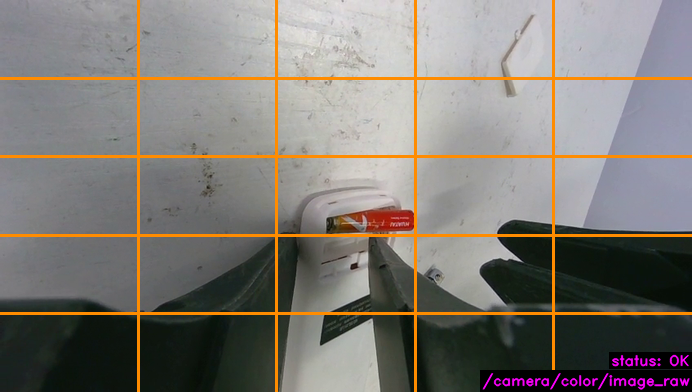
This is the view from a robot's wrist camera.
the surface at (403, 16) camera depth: 16 cm
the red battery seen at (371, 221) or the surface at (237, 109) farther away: the red battery seen at (371, 221)
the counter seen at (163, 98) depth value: 10 cm
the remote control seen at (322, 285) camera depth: 15 cm
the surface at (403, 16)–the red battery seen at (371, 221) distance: 9 cm
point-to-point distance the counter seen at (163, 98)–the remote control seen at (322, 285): 9 cm
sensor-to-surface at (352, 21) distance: 14 cm
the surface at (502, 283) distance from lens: 16 cm
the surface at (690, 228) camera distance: 57 cm
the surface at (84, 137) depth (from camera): 9 cm
